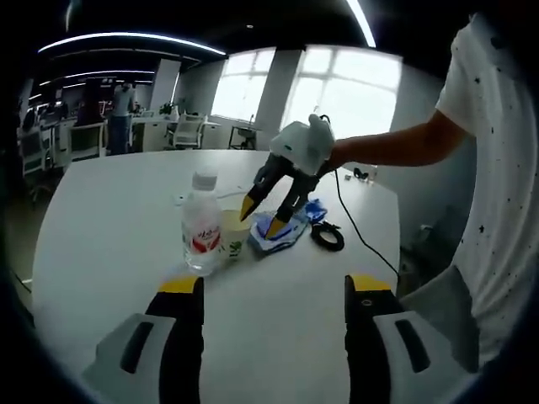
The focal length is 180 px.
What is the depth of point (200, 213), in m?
0.219
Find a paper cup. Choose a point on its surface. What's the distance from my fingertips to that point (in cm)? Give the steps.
Where the fingertips would meet: at (270, 268), depth ≈ 12.4 cm
Paper cup: at (234, 233), depth ≈ 28.9 cm
Ahead = object depth − fingertip depth = 28.9 − 12.4 = 16.5 cm
Right of the fingertips ≈ -6.4 cm
Down from the fingertips ≈ 0.6 cm
Distance = √(ahead² + right² + down²) = √(16.5² + (-6.4)² + 0.6²) = 17.7 cm
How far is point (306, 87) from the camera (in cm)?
253.2
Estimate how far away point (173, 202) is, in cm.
44.2
